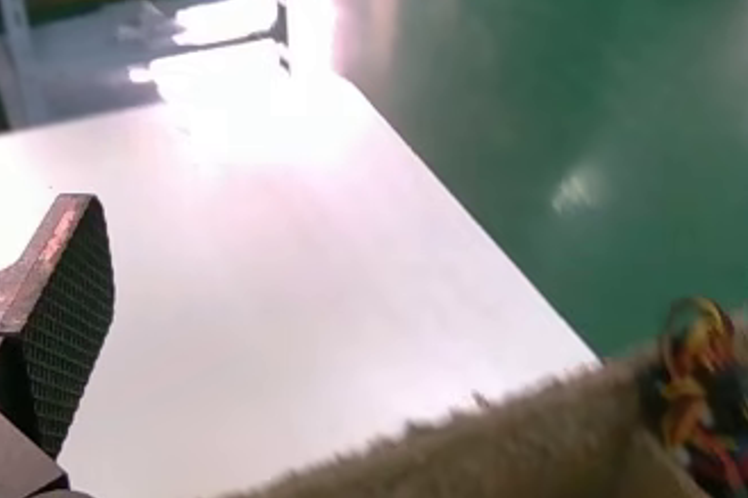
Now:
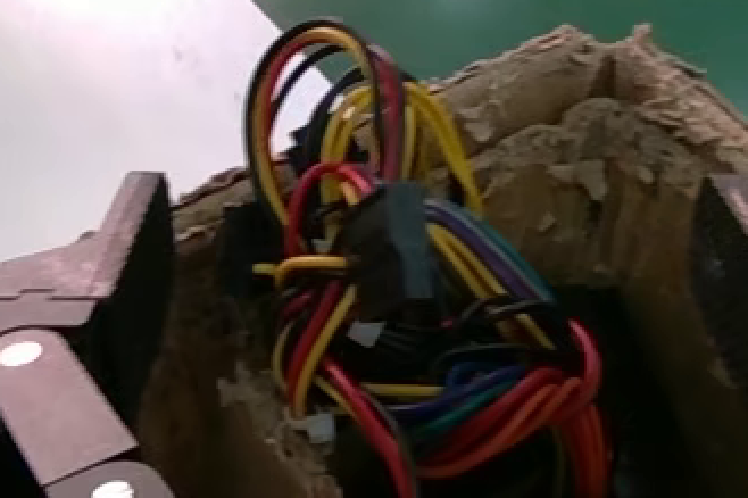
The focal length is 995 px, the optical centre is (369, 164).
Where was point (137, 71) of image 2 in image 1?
[415, 271]
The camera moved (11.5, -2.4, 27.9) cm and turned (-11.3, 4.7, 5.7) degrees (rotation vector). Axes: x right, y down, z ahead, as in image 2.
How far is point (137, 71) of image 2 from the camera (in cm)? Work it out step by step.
In image 1: (415, 271)
Lens distortion: small
Corrected for the turn = (415, 271) rotated by (11.3, -4.7, -5.7) degrees = (334, 73)
Disparity in x = 334 − 137 = 197 px
Pixels from centre = 334 − 369 = -35 px
Depth = (focal length × move right − pixels from centre × move ahead) ÷ disparity = (995 × 11.5 − (-35) × 27.9) ÷ 197 = (11442.5 − (-976.5)) ÷ 197 = 12419 ÷ 197 = 63.0 cm
